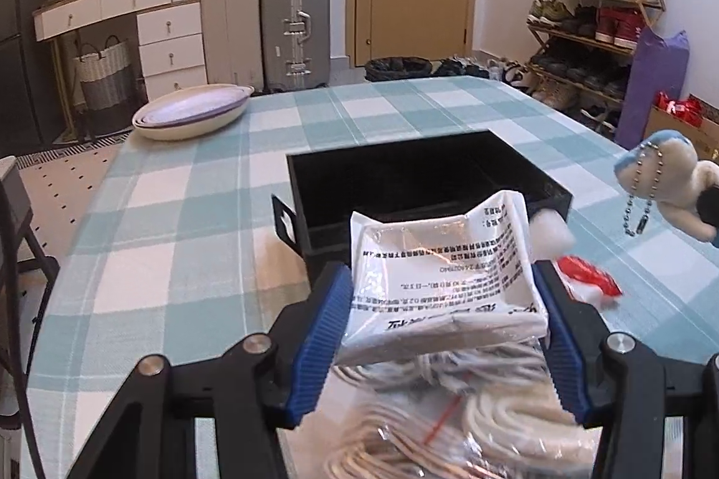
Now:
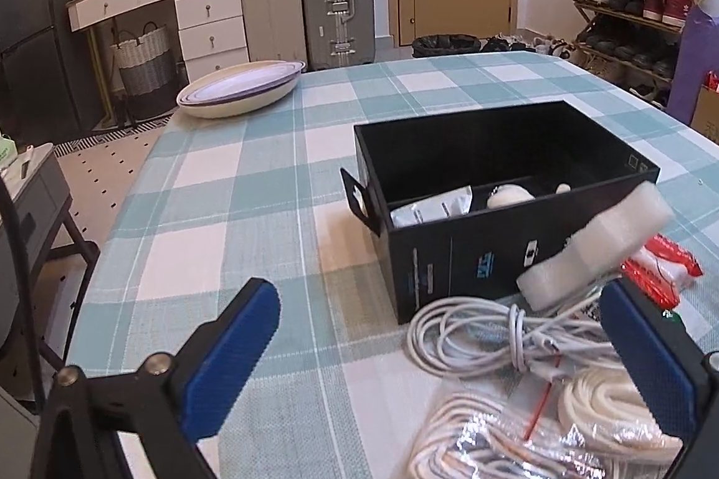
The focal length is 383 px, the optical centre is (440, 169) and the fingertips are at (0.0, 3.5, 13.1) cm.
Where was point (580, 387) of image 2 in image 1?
[483, 400]
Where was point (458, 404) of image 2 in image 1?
[370, 411]
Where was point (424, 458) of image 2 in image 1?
[337, 458]
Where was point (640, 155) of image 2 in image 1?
[555, 183]
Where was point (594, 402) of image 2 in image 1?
[495, 414]
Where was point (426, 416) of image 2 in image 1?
[343, 421]
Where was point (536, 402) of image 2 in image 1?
[441, 413]
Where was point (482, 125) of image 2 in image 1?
[410, 154]
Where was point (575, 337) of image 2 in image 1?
[483, 354]
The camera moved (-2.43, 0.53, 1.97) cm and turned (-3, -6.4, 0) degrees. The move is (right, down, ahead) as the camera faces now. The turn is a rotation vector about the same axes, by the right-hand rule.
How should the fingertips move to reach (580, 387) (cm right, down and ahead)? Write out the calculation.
Match in image 1: (483, 400)
Lens distortion: too large to triangulate
Depth ≈ 14.3 cm
Right of the camera ≈ 6.3 cm
Down from the camera ≈ 9.8 cm
From the fingertips = (right, down, depth) - fingertips = (6.3, 9.8, 14.3) - (0.0, 3.5, 13.1) = (6.3, 6.3, 1.2) cm
If I closed now, would that point be between the fingertips? no
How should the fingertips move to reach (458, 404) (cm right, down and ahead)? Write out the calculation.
Match in image 1: (370, 411)
Lens distortion: too large to triangulate
Depth ≈ 14.9 cm
Right of the camera ≈ 0.8 cm
Down from the camera ≈ 10.6 cm
From the fingertips = (right, down, depth) - fingertips = (0.8, 10.6, 14.9) - (0.0, 3.5, 13.1) = (0.8, 7.1, 1.8) cm
If I closed now, would that point be between the fingertips? no
